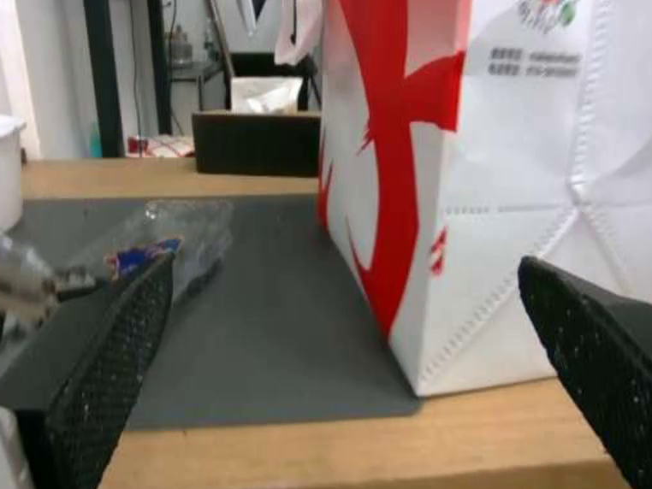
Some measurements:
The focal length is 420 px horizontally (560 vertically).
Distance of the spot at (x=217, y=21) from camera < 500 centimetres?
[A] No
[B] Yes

[B]

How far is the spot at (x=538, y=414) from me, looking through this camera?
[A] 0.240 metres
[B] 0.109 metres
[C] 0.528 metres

[A]

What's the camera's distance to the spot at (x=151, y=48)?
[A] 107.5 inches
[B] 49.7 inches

[B]

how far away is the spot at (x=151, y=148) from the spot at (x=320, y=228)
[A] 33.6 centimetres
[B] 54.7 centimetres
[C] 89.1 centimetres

[C]

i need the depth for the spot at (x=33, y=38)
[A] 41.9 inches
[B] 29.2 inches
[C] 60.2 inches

[B]

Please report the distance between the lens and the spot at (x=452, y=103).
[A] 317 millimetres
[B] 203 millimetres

[B]

